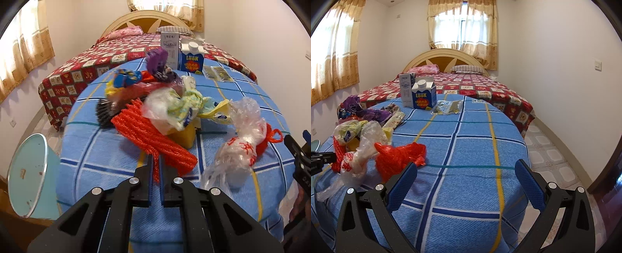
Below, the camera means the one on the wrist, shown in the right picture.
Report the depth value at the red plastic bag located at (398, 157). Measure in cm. About 13.3 centimeters from the camera.
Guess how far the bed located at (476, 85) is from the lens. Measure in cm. About 78.2 centimeters.
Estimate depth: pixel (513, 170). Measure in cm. 15.8 centimeters or so.
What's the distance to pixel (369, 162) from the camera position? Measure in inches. Estimated at 6.4 inches.
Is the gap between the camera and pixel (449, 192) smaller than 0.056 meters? No
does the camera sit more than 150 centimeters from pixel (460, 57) Yes
